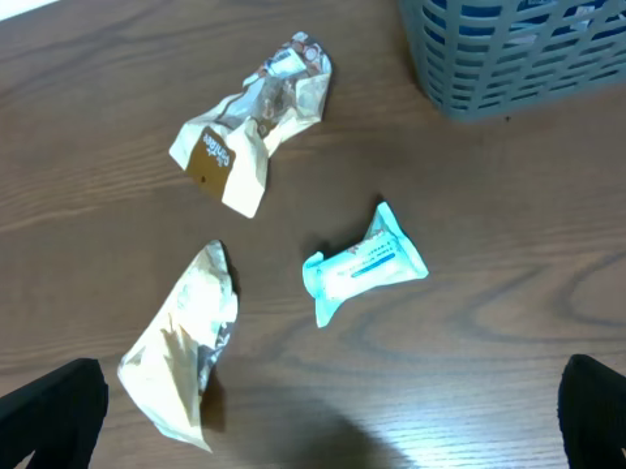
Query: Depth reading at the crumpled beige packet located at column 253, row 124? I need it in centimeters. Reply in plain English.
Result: From the lens, the crumpled beige packet located at column 253, row 124 is about 47.3 cm away.
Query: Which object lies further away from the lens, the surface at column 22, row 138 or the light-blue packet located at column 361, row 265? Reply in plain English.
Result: Of the pair the surface at column 22, row 138 and the light-blue packet located at column 361, row 265, the one farther out is the surface at column 22, row 138.
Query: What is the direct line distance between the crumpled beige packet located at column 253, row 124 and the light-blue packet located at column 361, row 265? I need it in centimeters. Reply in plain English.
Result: Measured in 3D, the distance from the crumpled beige packet located at column 253, row 124 to the light-blue packet located at column 361, row 265 is 19.9 cm.
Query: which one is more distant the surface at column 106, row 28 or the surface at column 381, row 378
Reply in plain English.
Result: Comparing the surface at column 381, row 378 and the surface at column 106, row 28, the more distant object is the surface at column 106, row 28.
